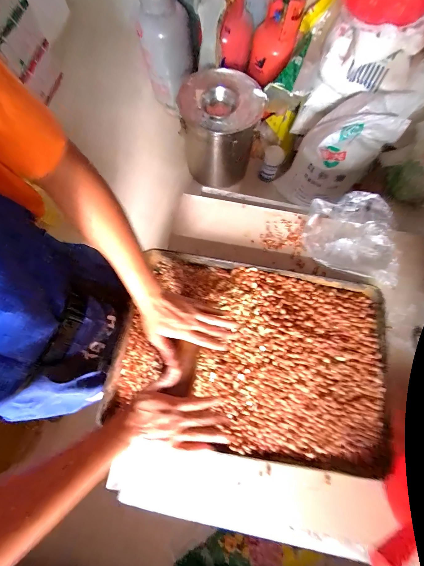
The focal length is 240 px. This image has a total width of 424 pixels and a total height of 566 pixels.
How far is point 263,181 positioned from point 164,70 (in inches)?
33.68

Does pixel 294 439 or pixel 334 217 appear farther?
pixel 334 217

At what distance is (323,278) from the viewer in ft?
1.889

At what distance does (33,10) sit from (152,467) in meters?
2.126

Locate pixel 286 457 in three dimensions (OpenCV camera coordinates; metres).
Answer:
(0.146, 0.340, 0.459)

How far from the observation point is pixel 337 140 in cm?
112.4

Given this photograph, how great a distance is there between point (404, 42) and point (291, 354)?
1.822 metres

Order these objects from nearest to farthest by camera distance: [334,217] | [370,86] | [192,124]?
[334,217] → [192,124] → [370,86]

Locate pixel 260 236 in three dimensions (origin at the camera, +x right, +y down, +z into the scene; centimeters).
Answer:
(13.1, -12.6, 63.3)

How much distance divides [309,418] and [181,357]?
294mm

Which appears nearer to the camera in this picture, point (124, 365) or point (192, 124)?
point (124, 365)

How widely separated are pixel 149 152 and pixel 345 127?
1328 mm

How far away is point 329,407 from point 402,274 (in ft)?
1.345

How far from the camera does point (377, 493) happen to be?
43.9 centimetres

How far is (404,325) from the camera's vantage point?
22.59 inches

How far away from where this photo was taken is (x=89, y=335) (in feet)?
1.352

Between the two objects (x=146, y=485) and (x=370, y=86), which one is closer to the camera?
(x=146, y=485)

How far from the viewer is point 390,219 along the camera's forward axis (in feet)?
2.081

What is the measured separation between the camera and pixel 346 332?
540 millimetres

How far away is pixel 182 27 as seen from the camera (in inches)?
40.12

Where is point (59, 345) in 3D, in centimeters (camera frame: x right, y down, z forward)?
(-23.6, 9.6, 36.4)

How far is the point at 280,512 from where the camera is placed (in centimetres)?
47.9

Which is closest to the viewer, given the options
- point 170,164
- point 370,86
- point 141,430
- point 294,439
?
point 141,430
